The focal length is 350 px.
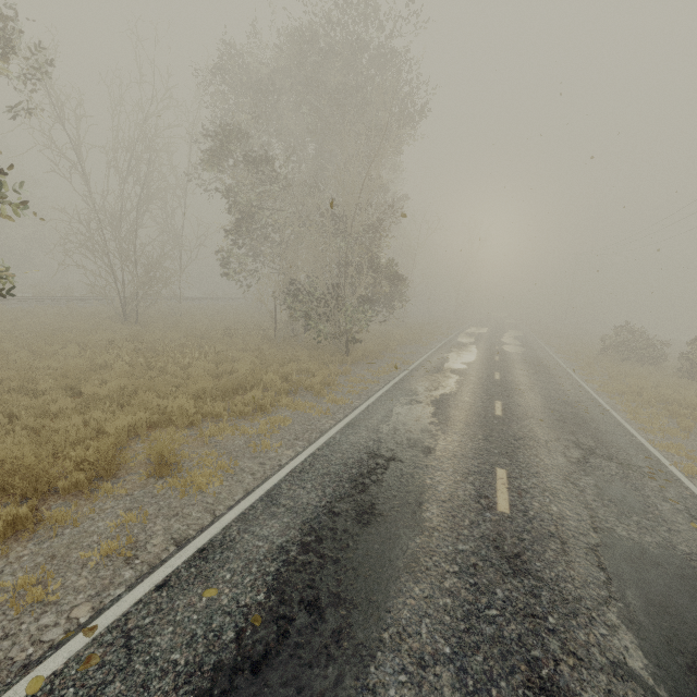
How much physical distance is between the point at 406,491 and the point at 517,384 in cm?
997

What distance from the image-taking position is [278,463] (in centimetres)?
675

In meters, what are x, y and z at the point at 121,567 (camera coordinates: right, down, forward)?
(-2.69, 2.60, 4.13)

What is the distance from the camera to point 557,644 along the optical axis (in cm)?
338

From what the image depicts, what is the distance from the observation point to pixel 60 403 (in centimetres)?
799

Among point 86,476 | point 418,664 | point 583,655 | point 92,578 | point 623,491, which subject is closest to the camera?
point 418,664

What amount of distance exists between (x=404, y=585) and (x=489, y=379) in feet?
38.4

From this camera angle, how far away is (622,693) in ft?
9.85

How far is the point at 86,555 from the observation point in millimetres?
4234

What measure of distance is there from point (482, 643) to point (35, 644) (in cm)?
417

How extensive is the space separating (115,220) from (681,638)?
25808 mm

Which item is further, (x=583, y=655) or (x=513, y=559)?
(x=513, y=559)

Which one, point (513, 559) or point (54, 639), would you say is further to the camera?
point (513, 559)

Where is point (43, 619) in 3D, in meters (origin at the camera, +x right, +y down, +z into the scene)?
(-3.03, 2.69, 3.46)

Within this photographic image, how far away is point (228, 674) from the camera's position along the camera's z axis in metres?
2.91

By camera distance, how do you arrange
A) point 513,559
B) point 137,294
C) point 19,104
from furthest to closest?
point 137,294
point 19,104
point 513,559

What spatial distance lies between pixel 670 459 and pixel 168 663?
36.2 ft

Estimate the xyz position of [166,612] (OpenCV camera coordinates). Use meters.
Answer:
(-1.80, 2.61, 3.45)

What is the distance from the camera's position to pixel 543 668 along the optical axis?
3.14 m

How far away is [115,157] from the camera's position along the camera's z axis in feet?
63.2

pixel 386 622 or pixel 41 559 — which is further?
pixel 41 559

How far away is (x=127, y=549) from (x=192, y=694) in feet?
7.47

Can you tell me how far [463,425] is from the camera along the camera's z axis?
8953mm
